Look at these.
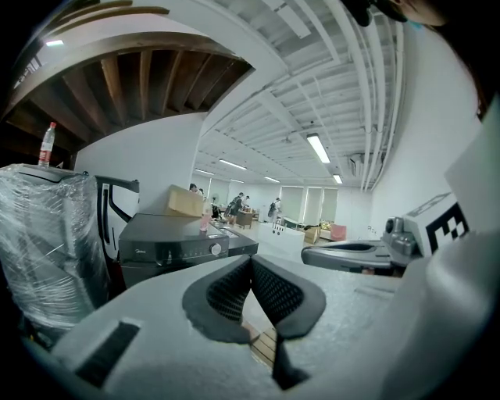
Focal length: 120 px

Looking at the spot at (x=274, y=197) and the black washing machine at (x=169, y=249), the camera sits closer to the black washing machine at (x=169, y=249).
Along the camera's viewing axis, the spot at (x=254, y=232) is 4.77 m out.
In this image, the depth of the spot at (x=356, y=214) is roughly 3.97 m.
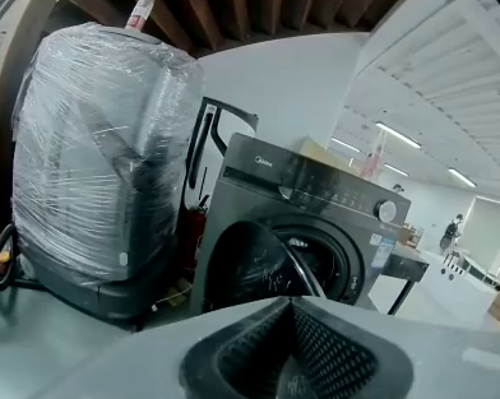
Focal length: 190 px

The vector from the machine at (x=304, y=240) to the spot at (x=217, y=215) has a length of 0.26 m.
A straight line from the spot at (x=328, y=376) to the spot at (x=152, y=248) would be 0.85 m long.
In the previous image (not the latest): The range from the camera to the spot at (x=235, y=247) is 1.24 m.
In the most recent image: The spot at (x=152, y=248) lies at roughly 0.78 m from the camera.
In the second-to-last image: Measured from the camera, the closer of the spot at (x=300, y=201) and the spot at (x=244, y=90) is the spot at (x=244, y=90).
